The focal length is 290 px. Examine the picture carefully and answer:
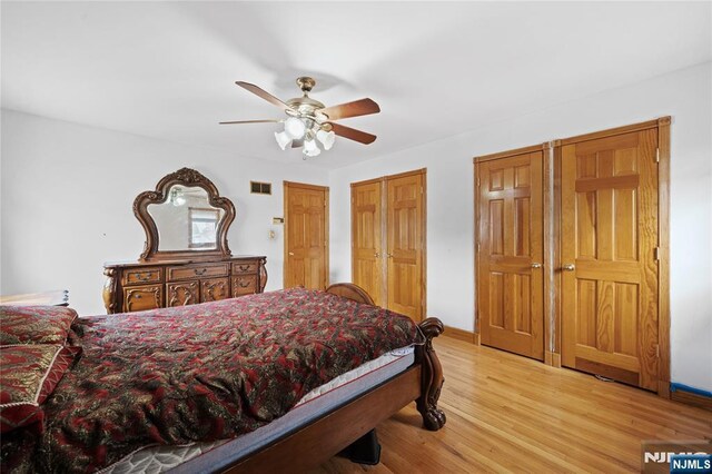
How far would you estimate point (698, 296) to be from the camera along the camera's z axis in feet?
6.91

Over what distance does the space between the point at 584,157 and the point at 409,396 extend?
8.27 feet

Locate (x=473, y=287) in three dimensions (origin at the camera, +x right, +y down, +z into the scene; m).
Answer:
(1.37, 0.59, 3.39)

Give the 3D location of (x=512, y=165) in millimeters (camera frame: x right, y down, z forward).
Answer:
(1633, -750, 3045)

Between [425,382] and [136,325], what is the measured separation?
187 centimetres

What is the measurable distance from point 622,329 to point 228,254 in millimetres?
4243

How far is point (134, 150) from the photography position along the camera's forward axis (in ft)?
11.1

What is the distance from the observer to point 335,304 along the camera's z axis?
7.41ft

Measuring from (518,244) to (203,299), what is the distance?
3599mm

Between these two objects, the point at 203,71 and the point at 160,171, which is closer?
the point at 203,71

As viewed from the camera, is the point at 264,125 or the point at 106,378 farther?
the point at 264,125

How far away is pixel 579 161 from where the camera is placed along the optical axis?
2.62 meters

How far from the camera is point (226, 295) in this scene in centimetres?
365

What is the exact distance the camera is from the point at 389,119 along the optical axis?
118 inches

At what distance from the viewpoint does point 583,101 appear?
2.59 meters

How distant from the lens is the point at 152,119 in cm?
296

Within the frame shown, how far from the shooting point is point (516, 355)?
9.89 ft

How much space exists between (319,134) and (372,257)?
2688 millimetres

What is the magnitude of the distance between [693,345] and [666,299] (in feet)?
1.11

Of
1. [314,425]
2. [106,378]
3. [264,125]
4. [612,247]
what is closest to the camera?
[106,378]

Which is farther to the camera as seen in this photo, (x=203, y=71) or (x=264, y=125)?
(x=264, y=125)

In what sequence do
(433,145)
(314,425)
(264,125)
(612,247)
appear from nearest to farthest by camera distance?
(314,425)
(612,247)
(264,125)
(433,145)

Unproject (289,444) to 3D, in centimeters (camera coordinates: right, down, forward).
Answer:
(-28, 88, 123)
